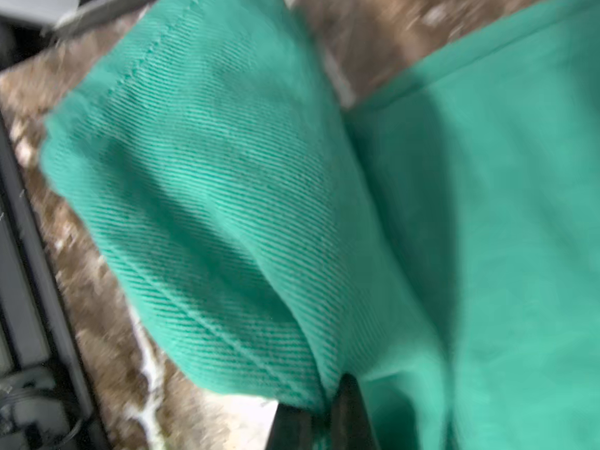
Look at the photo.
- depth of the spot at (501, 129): 16.4 cm.
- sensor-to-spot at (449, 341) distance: 18.6 cm.
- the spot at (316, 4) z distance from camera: 18.2 cm.
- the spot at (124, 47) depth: 13.0 cm.
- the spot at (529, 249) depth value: 17.1 cm.
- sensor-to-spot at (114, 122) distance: 12.3 cm.
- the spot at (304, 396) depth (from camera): 8.5 cm.
